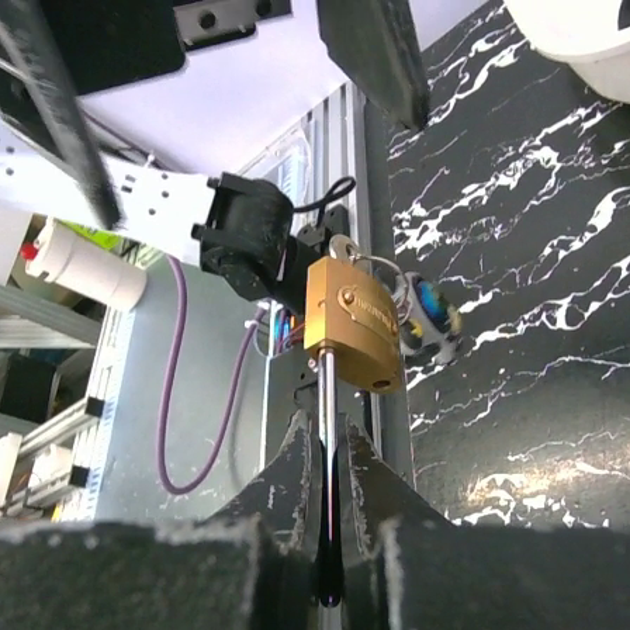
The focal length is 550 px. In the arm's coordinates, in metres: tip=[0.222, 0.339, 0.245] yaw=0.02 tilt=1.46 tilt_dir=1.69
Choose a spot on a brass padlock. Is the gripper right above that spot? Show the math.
Brass padlock: at (352, 315)
Spot straight below the gripper: (612, 547)
Error right in the image ≈ 0.019 m, ignoring height (the point only appears left of the landing spot because of the viewpoint)
Error up in the image ≈ 0.017 m
Image right, in the arm's axes = (cos(yaw), sin(yaw)) = (cos(0.02), sin(0.02)) = (1.000, 0.020)
Image up, in the arm's axes = (-sin(yaw), cos(yaw)) = (-0.020, 1.000)
Move = error right × image right + error up × image up = 0.019 × (1.000, 0.020) + 0.017 × (-0.020, 1.000) = (0.019, 0.017) m
New position = tip + move = (0.222, 0.339) + (0.019, 0.017) = (0.241, 0.356) m
Length of the move = √(0.019² + 0.017²) = 0.025 m
Lined up (within 0.02 m)? 0.025 ≥ 0.02, so no
